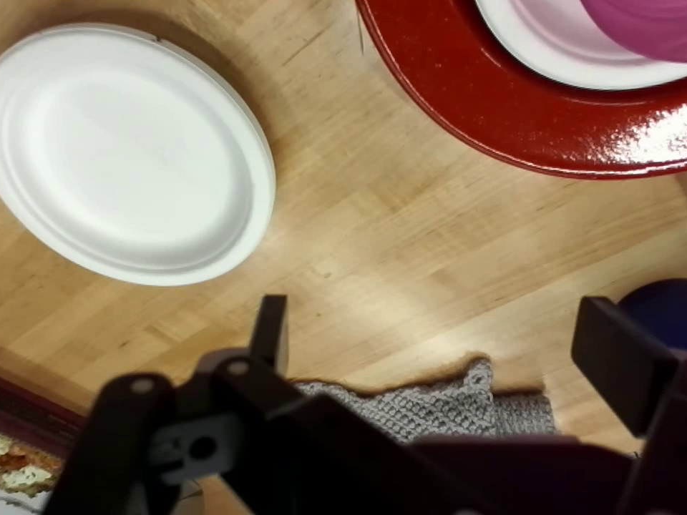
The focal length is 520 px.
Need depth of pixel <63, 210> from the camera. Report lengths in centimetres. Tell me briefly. About 29.7 cm.
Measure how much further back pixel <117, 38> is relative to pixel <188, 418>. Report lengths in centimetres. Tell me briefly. by 12.0 cm
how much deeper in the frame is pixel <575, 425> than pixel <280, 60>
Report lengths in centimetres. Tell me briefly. I'd say 19.0 cm.
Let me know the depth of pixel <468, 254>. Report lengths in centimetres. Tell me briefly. Its depth is about 32.0 cm.
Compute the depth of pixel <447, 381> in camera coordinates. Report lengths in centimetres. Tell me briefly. Close to 40.4 cm.
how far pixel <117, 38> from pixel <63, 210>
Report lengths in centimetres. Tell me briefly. It comes to 11.5 cm.
